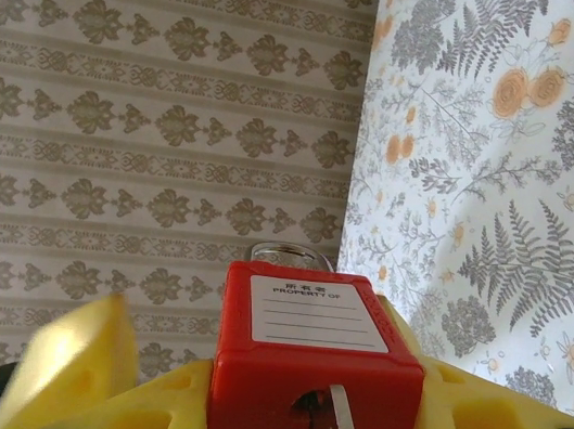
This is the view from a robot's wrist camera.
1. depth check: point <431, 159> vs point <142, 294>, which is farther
Point <142, 294> is the farther one.
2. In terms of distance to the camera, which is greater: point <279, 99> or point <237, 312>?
The more distant is point <279, 99>.
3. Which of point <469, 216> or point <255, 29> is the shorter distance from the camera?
Point <469, 216> is closest.
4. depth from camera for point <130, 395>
About 0.07 meters from the camera.
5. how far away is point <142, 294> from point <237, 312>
approx 0.72 meters
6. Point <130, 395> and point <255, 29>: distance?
Estimated: 0.73 meters.
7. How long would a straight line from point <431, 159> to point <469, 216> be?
It's about 0.10 meters.
